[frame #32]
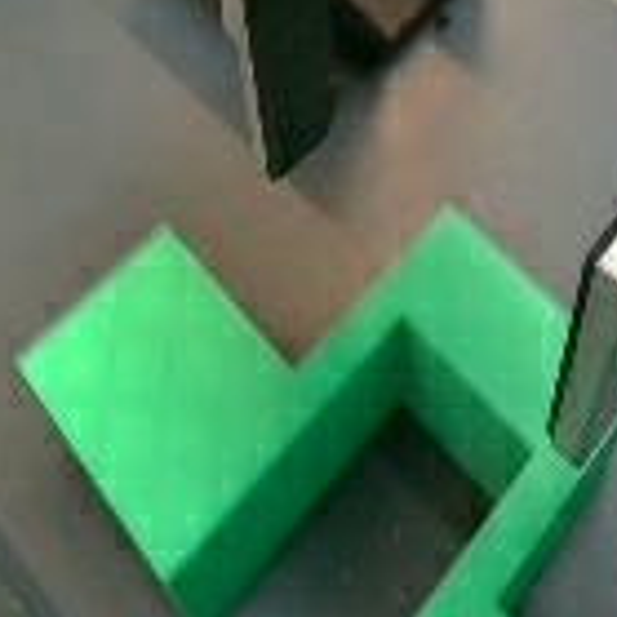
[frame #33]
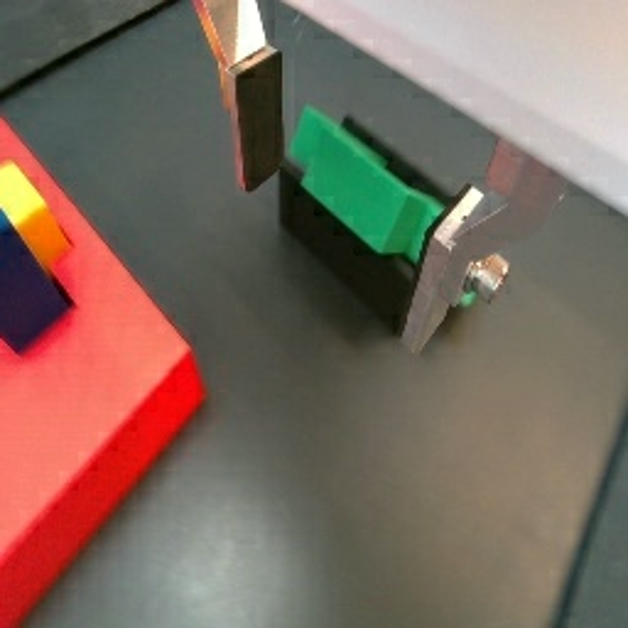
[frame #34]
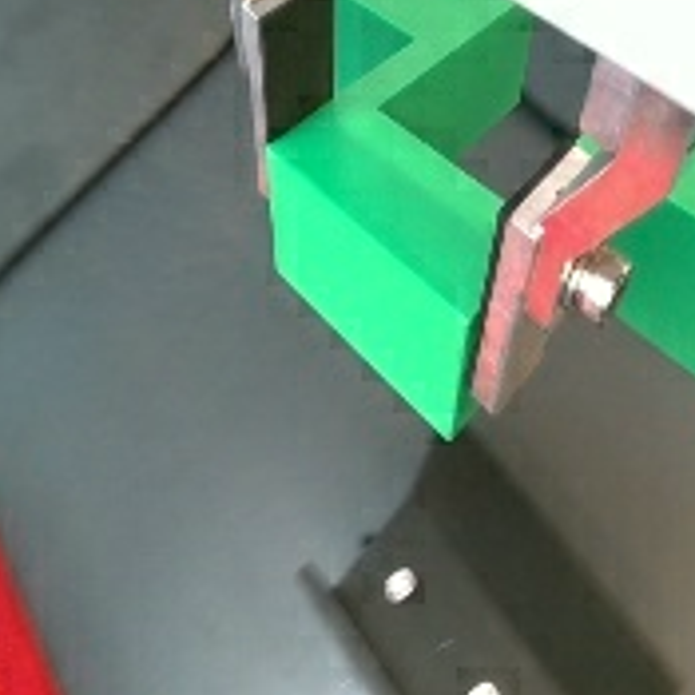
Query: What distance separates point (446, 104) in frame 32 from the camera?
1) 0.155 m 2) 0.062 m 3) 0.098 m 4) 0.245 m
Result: 4
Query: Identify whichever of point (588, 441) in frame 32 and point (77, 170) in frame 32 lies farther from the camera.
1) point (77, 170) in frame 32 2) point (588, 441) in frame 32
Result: 1
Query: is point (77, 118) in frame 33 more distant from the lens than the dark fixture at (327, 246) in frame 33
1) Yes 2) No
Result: 1
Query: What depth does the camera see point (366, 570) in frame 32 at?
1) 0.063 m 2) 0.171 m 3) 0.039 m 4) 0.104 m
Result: 2
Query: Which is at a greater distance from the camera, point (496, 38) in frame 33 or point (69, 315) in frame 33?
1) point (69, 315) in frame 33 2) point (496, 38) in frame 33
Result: 1
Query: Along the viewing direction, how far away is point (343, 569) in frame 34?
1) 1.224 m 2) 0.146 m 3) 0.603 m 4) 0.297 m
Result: 4
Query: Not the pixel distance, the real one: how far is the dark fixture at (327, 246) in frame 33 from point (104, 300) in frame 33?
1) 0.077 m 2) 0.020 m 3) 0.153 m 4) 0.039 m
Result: 3
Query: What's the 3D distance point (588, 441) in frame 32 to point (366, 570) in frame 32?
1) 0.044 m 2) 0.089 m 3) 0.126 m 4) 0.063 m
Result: 4
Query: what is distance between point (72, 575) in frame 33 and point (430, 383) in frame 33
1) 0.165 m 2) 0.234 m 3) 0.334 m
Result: 2
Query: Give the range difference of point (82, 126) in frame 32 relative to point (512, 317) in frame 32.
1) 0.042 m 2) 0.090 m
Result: 2
